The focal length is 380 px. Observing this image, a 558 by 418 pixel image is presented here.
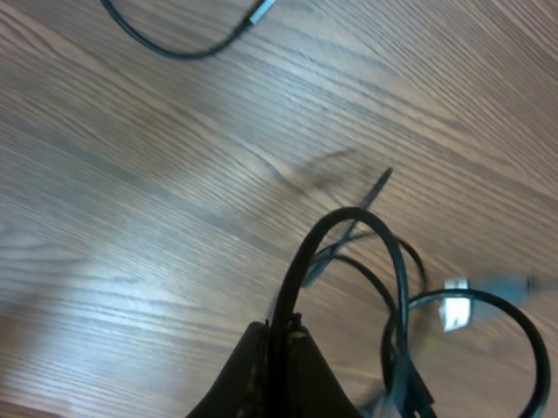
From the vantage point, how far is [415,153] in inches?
14.18

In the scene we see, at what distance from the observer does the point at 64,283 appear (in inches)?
13.60

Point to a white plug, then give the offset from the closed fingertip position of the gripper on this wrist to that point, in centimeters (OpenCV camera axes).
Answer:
(453, 310), offset (20.5, 8.5, 34.4)

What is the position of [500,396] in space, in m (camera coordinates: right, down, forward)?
(0.304, 0.257, 0.509)

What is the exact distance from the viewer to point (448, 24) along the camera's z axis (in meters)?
0.323

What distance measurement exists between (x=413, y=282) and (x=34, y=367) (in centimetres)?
39.9

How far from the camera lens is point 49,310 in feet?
1.155

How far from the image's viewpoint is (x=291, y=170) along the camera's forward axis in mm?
344

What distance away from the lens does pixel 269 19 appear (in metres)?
0.298

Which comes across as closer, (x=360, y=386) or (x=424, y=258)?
(x=424, y=258)

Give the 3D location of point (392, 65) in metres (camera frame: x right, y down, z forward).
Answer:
(0.099, -0.125, 0.327)

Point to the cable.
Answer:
(319,237)

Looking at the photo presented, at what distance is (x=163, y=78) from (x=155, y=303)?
0.210 meters

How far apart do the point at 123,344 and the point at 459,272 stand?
367 mm

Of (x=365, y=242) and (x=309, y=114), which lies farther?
(x=365, y=242)

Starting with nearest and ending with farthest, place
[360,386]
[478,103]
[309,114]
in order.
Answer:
[309,114], [478,103], [360,386]

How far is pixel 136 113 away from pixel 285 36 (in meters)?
0.135

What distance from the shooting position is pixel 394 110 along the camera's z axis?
34.2 cm

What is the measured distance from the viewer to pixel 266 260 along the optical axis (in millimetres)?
373
